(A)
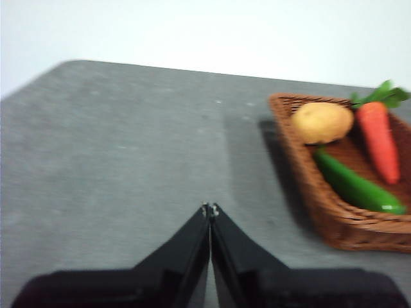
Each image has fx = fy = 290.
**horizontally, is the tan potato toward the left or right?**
right

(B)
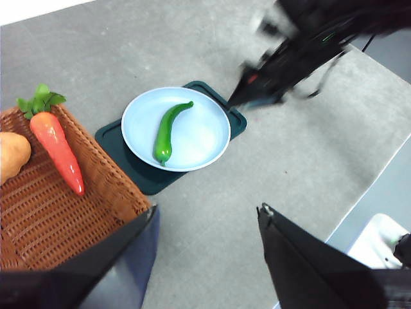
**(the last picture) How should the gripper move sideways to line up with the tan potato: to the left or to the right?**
left

